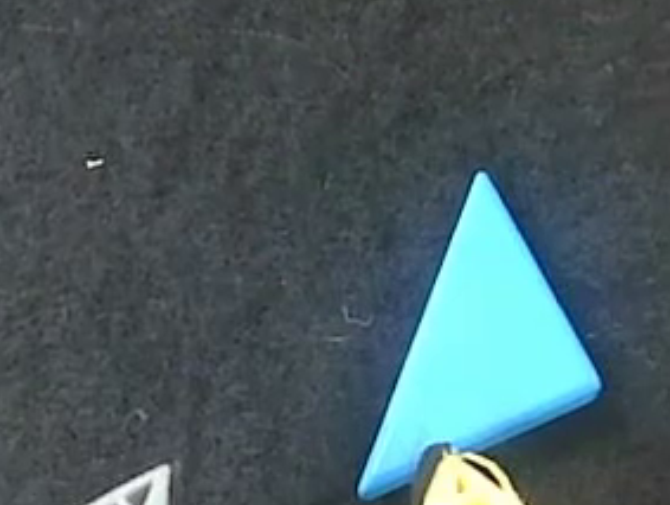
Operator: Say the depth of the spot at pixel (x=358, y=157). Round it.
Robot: 0.16m
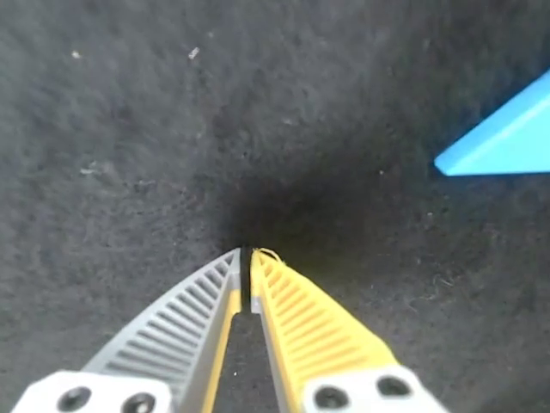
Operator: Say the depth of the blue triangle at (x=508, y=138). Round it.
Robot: 0.09m
